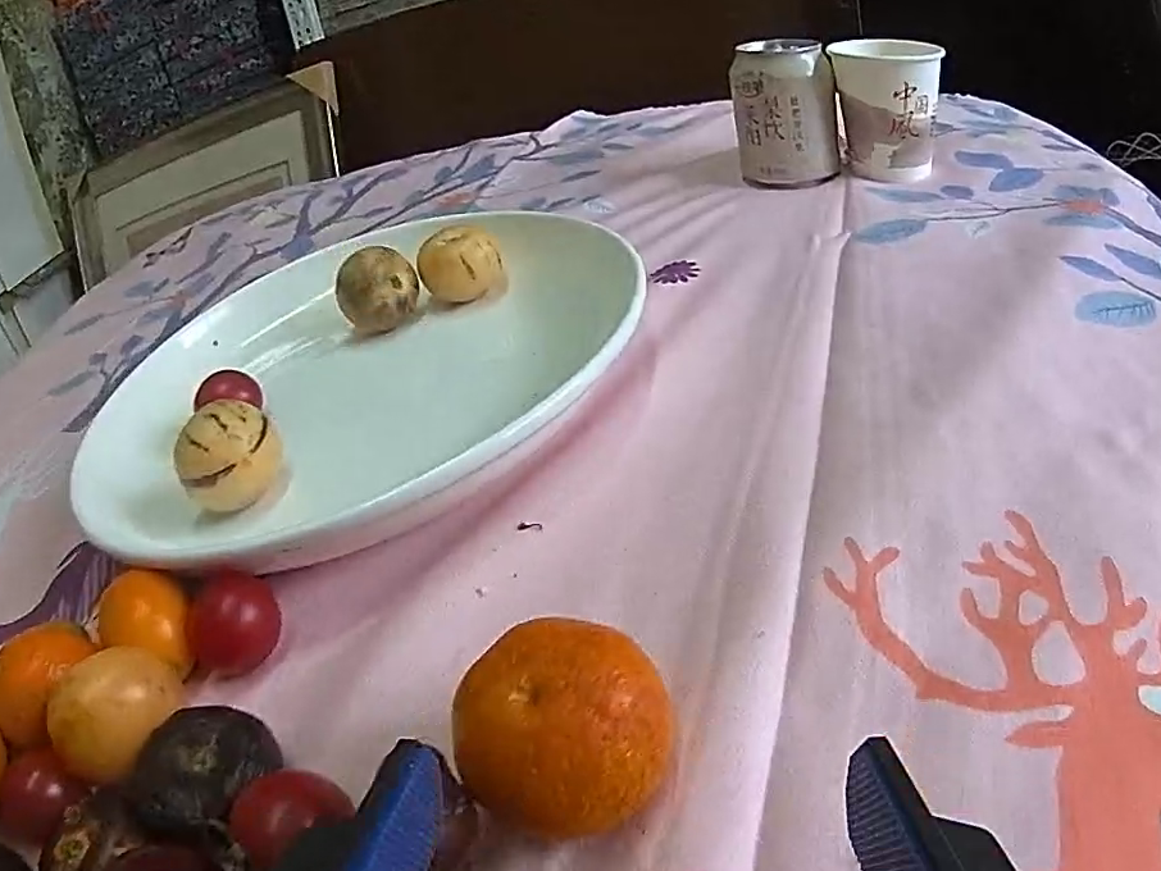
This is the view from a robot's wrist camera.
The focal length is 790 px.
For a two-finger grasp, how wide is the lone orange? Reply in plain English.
Side to side, the width of the lone orange is about 4.6 cm.
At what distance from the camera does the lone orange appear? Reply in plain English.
The lone orange is at a depth of 14.7 cm.
